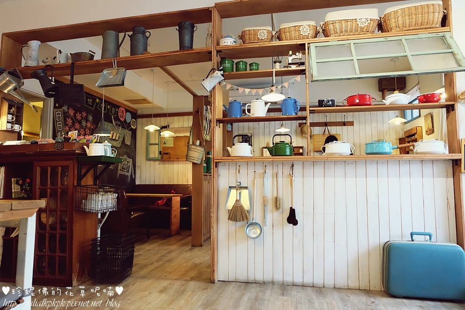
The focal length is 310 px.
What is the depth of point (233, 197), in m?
2.850
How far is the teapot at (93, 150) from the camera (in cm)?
288.6
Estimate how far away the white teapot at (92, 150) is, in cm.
288.6
